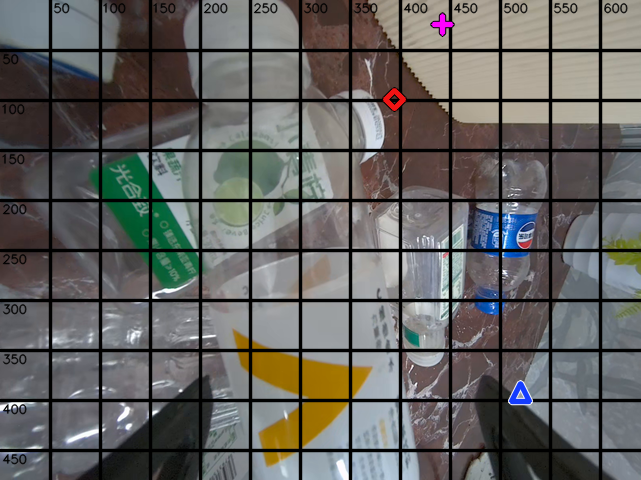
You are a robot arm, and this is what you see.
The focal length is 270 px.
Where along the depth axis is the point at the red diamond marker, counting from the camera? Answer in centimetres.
about 21.0cm

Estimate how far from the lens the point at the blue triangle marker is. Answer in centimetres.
about 55.2cm

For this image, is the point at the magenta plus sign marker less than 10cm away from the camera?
no

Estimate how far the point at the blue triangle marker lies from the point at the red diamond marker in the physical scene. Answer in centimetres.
about 65.8cm

